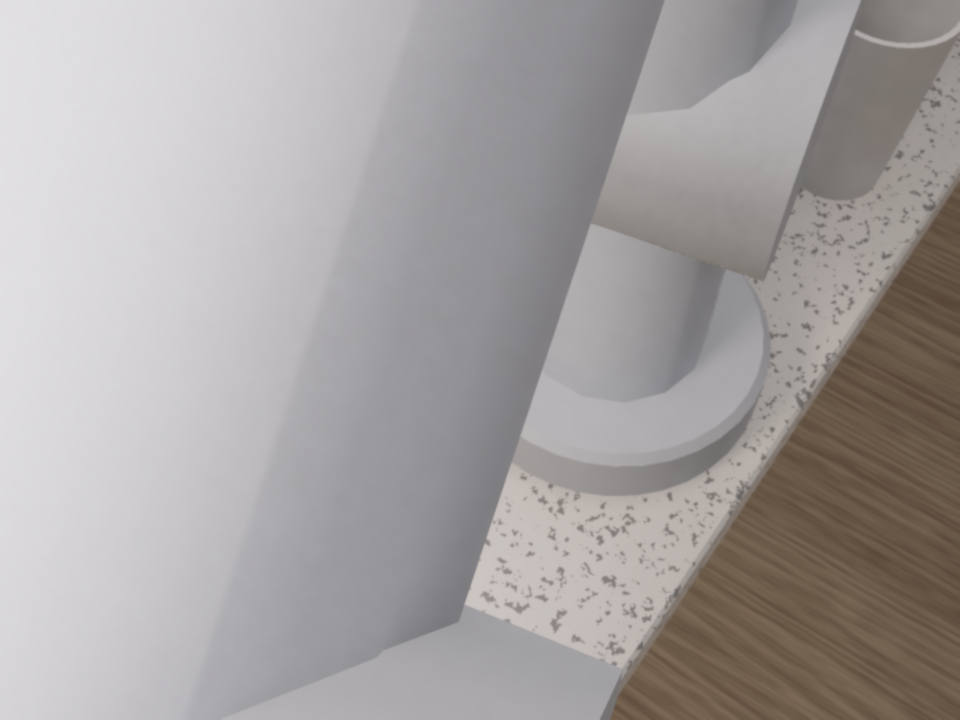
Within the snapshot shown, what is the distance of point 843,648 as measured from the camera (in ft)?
4.812

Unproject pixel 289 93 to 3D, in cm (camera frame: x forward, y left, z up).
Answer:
(10.6, 1.6, 2.2)

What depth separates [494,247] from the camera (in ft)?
0.390

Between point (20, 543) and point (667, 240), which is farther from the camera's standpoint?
point (667, 240)

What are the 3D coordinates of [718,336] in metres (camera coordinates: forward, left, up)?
(0.574, -0.108, 0.011)

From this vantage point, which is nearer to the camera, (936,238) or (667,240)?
(667,240)

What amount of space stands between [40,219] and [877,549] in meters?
1.544

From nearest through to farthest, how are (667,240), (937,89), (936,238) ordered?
(667,240) < (937,89) < (936,238)

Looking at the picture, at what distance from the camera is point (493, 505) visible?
0.137 meters

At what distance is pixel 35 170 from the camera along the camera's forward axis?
0.104 metres

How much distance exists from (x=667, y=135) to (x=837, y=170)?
272mm

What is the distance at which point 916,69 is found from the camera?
58.1cm

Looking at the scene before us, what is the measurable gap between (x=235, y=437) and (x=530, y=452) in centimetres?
44.8

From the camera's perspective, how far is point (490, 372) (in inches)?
4.93

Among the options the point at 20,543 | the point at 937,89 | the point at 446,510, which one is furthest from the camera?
the point at 937,89

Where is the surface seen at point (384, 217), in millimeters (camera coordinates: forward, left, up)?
(110, 8, 12)

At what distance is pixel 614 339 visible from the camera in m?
0.516

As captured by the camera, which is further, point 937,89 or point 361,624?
point 937,89

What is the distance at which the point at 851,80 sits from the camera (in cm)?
59.3

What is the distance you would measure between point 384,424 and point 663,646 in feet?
4.611

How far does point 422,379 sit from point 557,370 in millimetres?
437

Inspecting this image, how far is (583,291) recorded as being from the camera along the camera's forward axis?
0.498 metres
